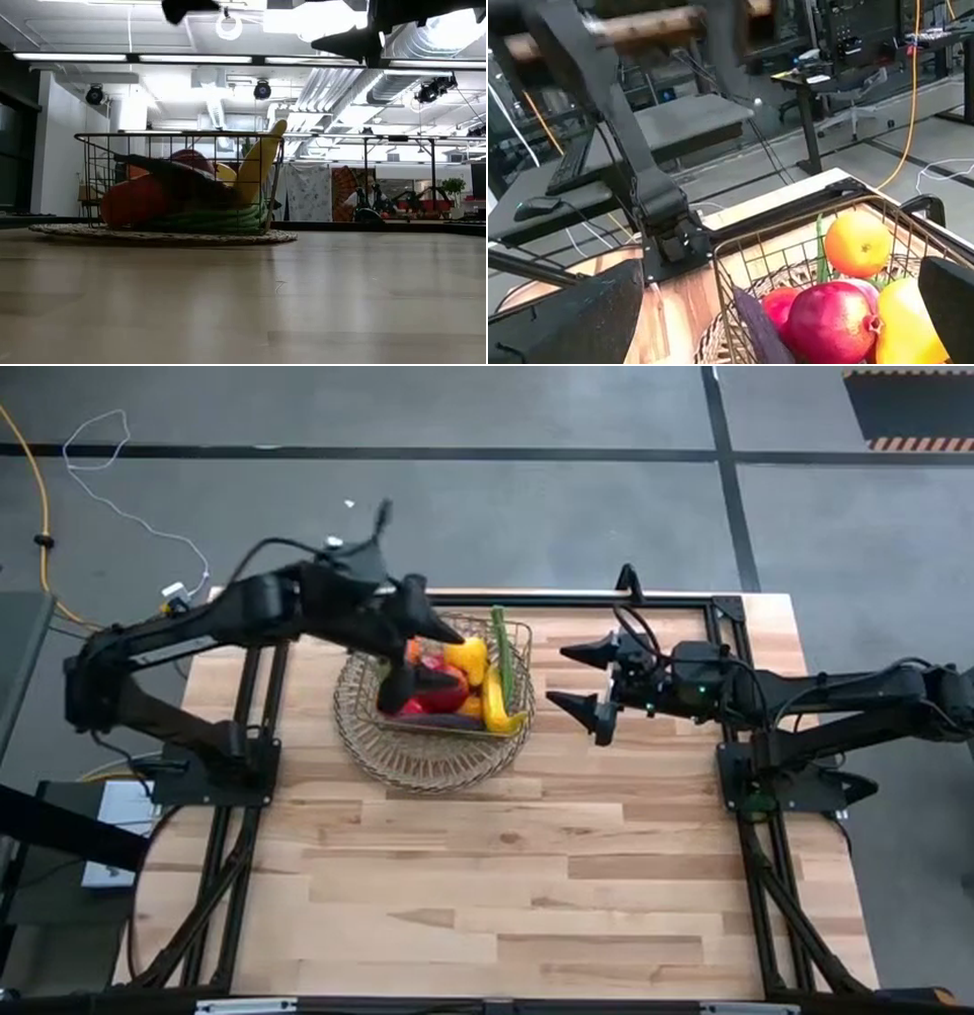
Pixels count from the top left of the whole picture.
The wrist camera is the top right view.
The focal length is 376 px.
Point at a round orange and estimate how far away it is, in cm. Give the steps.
Pixel: (857, 243)
Edge pixels: (834, 221), (881, 268)
Span in the image = √((881 - 834)² + (268 - 221)²) = 66 px
True span ≈ 7.6 cm
Distance = focal length × true span / span in the image = 376 × 7.6 / 66 = 43.3 cm
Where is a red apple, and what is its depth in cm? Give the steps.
Pixel: (831, 323)
Edge pixels: (784, 324), (878, 324)
Span in the image = 878 - 784 = 94 px
True span ≈ 8.5 cm
Distance = focal length × true span / span in the image = 376 × 8.5 / 94 = 34.0 cm
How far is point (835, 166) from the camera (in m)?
2.927
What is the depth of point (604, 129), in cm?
58.2
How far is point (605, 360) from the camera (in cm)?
8.4
